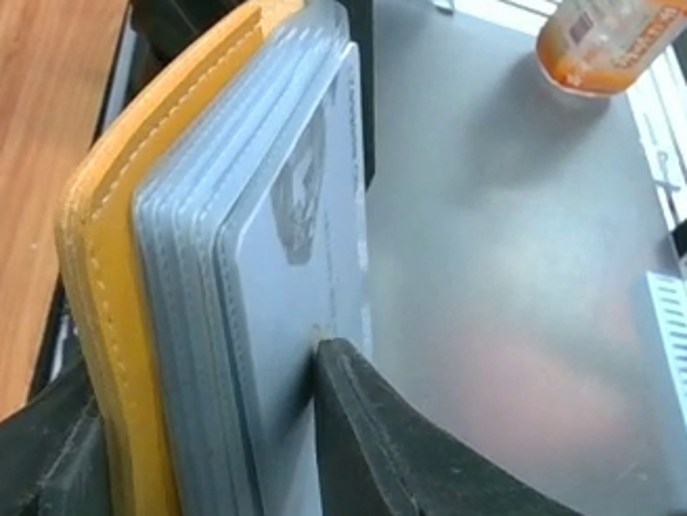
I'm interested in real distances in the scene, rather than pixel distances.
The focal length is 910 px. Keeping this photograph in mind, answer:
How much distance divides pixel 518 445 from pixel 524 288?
139mm

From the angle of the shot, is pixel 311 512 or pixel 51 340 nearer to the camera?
pixel 311 512

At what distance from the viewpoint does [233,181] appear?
10.7cm

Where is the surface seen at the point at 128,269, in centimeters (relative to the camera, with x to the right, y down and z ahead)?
(-2.5, 0.1, 10.1)

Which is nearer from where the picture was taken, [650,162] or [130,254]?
[130,254]

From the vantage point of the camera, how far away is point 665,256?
82.2 cm

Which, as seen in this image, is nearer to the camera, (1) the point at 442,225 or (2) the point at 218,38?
(2) the point at 218,38

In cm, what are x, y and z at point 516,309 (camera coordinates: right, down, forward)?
(12.8, 3.8, 70.8)

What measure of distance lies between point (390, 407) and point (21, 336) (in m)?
0.459

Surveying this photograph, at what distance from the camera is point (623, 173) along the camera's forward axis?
2.854 ft

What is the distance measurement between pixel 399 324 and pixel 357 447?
1.821 feet

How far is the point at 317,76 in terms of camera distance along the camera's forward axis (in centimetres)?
13.4

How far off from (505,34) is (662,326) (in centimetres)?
33.2

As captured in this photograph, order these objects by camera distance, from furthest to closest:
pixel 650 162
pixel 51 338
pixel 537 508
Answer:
pixel 650 162 → pixel 51 338 → pixel 537 508

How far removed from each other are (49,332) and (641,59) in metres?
0.609

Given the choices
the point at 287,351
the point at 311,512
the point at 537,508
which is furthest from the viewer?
the point at 311,512

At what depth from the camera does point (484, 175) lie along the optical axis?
0.784 m

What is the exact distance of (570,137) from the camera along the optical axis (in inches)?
34.21

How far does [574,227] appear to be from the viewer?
2.605 feet

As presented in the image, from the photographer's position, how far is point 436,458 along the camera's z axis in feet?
0.303

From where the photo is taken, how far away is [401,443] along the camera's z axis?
0.097m

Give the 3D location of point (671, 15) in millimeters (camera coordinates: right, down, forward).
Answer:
(284, -213, 826)

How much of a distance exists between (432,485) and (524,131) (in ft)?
2.579
